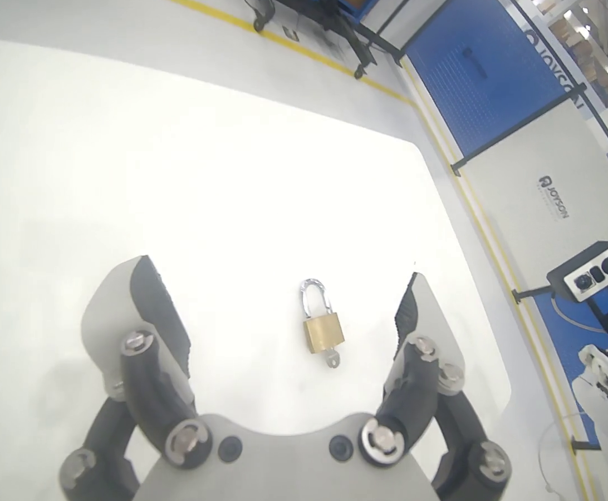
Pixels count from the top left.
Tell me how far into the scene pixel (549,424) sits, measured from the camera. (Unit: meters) 2.154 meters
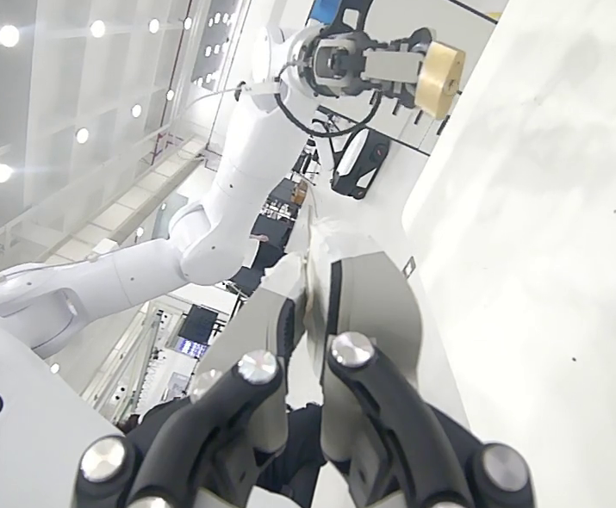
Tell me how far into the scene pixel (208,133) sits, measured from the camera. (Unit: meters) 5.996 meters
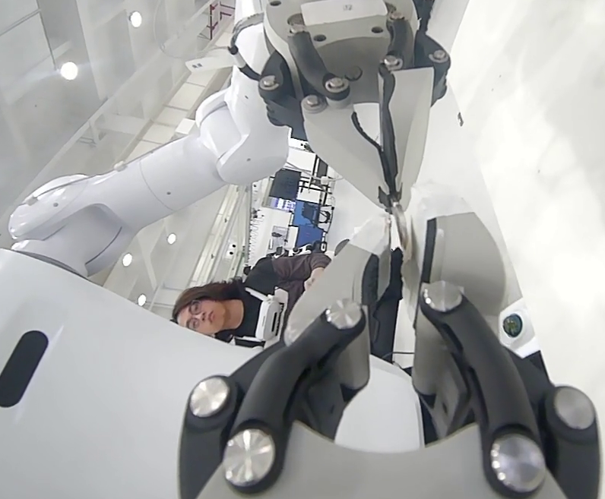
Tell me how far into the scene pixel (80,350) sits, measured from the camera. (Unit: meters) 0.413 meters
